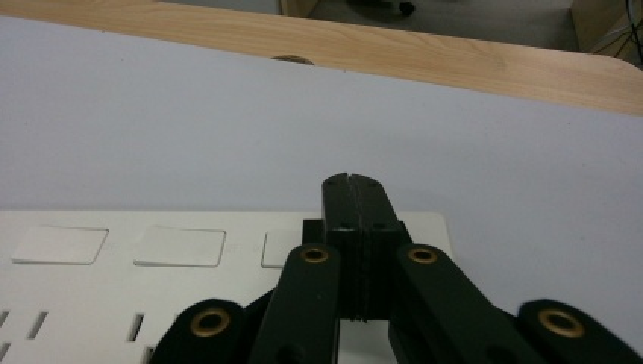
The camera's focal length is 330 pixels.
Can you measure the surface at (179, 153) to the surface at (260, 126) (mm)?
45 mm.
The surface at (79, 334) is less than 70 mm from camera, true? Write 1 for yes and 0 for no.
0
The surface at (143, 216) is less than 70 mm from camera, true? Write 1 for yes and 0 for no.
0
